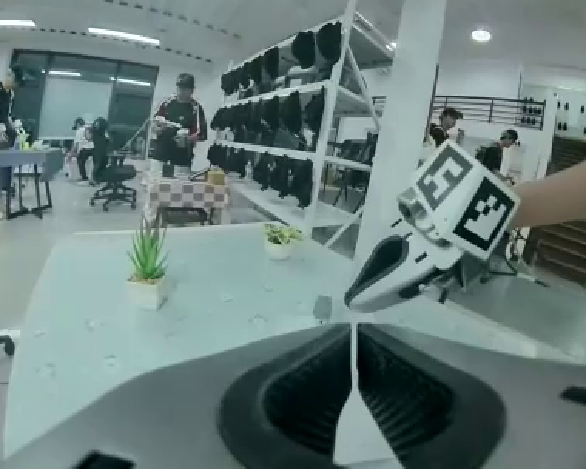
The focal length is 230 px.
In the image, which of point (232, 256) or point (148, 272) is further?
point (232, 256)

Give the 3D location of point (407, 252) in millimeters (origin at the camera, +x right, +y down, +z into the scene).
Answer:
(112, 20, 211)

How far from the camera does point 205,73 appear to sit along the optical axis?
4.42 meters

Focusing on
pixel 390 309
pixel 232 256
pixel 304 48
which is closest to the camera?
pixel 390 309

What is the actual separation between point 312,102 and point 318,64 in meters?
0.43

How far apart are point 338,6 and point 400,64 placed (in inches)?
66.15

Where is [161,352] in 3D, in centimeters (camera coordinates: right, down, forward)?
(-16.4, 14.3, 26.6)

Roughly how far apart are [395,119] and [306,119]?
60.5 centimetres

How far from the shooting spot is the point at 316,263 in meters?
0.56

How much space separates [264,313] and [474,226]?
0.32 m

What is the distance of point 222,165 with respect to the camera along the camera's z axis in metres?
2.31

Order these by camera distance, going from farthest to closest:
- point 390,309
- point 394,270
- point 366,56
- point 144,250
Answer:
point 366,56, point 390,309, point 144,250, point 394,270

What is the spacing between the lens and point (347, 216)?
1697mm

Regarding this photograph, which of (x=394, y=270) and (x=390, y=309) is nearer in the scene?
(x=394, y=270)

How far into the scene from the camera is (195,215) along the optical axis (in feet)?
7.34

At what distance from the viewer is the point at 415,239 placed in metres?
0.21

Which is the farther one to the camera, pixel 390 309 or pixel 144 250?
pixel 390 309

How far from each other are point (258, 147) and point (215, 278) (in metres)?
1.52

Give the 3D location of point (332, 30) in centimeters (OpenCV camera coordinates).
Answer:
(16.0, -113.3, 100.0)

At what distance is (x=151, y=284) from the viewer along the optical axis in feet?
1.03

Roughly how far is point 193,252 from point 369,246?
4.133 ft

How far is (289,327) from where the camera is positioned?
0.34m

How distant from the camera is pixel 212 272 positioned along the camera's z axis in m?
0.46
